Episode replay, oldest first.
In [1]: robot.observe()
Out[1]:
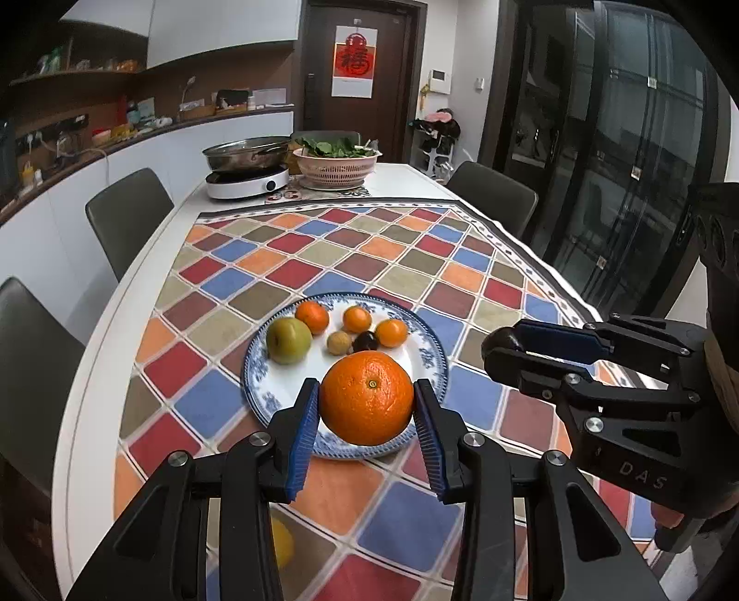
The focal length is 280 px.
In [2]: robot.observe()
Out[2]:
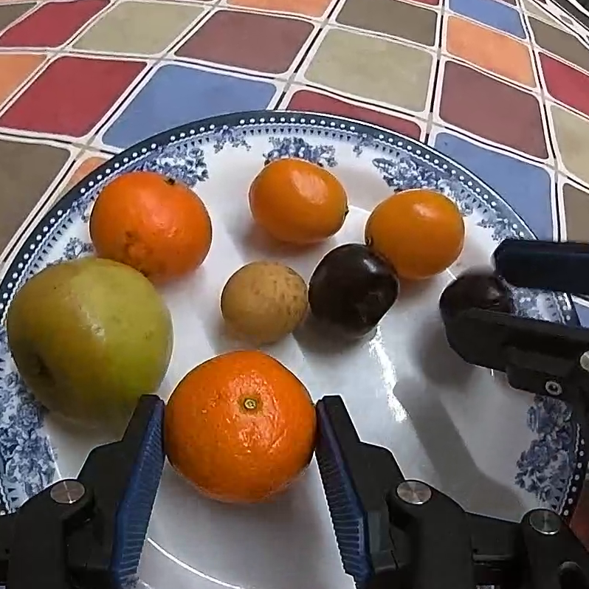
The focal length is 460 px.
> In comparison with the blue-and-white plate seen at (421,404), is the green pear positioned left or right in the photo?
left
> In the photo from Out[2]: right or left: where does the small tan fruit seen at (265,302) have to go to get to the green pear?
left
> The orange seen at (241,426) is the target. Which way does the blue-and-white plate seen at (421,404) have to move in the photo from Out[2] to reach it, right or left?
left
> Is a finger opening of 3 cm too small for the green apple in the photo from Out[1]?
yes
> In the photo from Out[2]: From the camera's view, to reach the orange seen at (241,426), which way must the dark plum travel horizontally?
left
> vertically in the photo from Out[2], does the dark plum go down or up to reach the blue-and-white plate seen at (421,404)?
down
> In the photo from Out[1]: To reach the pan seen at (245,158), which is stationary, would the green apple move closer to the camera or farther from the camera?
farther
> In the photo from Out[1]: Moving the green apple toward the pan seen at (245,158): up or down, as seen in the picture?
up
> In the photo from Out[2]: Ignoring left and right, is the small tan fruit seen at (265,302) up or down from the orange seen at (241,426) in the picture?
up
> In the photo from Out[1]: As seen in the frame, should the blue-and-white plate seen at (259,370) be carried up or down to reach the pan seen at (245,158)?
up
